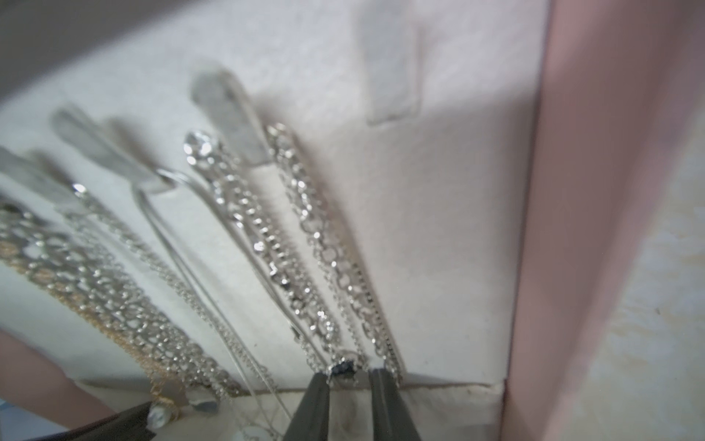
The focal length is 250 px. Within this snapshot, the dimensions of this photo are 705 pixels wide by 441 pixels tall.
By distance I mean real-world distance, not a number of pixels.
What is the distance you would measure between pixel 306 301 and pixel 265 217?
27 millimetres

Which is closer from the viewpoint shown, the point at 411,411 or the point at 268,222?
the point at 268,222

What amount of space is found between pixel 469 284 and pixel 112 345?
0.482ft

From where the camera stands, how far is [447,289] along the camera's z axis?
6.6 centimetres

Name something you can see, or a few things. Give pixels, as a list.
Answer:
- jewelry chain (324, 236)

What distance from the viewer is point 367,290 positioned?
6.9 centimetres

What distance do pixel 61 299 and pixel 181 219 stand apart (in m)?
0.064

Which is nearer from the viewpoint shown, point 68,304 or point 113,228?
point 113,228

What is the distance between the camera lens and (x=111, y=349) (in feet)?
0.363

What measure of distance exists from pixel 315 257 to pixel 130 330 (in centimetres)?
8.3

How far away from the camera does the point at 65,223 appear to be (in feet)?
0.232

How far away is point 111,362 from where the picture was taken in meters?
0.117

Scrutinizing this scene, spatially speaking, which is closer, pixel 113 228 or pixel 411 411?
pixel 113 228

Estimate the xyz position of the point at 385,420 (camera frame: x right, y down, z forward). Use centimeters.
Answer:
(1.0, 4.9, 6.9)

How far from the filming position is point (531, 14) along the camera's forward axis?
41 mm

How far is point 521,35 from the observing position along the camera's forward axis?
42 mm

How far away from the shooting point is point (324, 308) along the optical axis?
0.075 meters

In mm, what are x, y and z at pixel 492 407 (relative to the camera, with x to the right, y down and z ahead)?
(53, 59, 90)
